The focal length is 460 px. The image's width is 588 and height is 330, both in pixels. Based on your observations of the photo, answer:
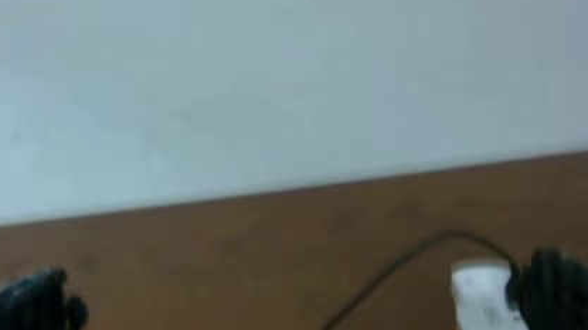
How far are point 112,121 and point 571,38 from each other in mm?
596

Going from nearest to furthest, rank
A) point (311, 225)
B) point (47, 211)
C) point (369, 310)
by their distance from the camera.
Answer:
point (369, 310), point (311, 225), point (47, 211)

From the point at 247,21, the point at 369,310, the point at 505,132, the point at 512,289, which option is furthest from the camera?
the point at 505,132

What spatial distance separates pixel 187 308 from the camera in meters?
0.509

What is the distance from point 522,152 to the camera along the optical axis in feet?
2.108

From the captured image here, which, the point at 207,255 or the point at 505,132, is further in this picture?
the point at 505,132

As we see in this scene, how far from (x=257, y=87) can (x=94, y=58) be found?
0.693 ft

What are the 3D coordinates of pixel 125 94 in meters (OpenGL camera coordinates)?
(-0.223, 0.094, -0.594)

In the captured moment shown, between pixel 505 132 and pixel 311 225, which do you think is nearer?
pixel 311 225

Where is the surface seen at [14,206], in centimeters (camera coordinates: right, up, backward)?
(-42.8, -6.3, -69.1)

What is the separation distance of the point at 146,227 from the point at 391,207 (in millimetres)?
335

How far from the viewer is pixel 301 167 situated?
0.659m

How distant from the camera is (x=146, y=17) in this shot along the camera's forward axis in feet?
1.785

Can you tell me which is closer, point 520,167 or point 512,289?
point 512,289

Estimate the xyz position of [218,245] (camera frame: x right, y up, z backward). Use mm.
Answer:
(-95, -101, -586)

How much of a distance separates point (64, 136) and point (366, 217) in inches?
16.75

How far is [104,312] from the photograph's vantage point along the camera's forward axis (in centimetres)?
52.3

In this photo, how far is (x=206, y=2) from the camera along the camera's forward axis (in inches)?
21.14

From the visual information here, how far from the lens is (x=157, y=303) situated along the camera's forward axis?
1.707 feet

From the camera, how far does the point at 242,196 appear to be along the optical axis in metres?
0.667

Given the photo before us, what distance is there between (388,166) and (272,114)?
18.3cm

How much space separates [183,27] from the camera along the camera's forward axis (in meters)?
0.551

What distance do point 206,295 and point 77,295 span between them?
6.52 inches
